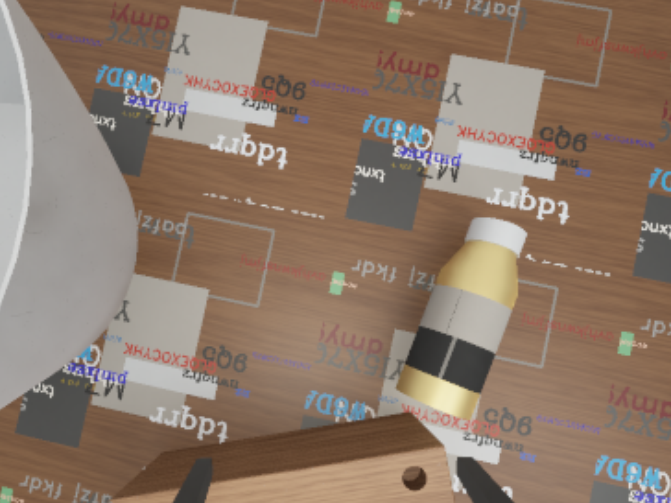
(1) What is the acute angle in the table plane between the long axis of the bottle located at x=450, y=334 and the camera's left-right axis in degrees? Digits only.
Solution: 69
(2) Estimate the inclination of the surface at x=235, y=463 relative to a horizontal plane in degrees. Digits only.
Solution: 90
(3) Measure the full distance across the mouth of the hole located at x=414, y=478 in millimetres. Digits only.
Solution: 11
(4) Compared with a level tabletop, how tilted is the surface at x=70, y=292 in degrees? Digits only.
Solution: 80
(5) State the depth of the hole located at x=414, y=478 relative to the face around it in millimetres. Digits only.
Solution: 13
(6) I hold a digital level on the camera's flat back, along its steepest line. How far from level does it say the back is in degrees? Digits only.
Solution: 8
